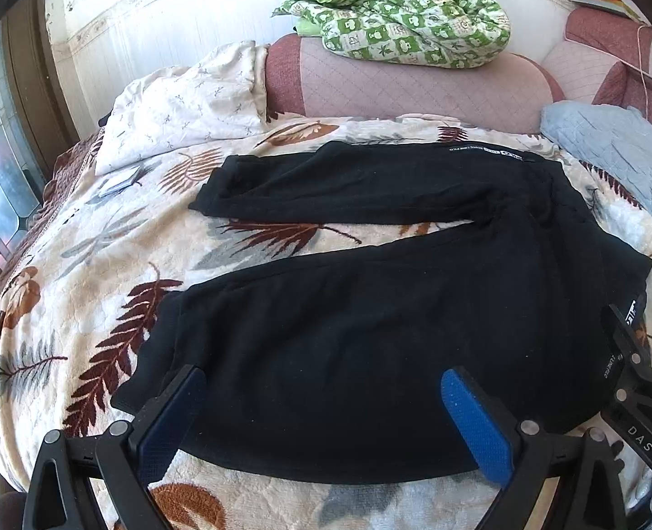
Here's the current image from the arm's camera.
the leaf-patterned plush blanket at x=98, y=261 depth (from camera) (m): 0.220
depth offset point x=336, y=167 relative to point x=145, y=442 (m): 0.272
depth at point x=273, y=384 (m): 0.150
Euclidean distance the leaf-patterned plush blanket at x=98, y=261 to point x=145, y=442 (m): 0.255
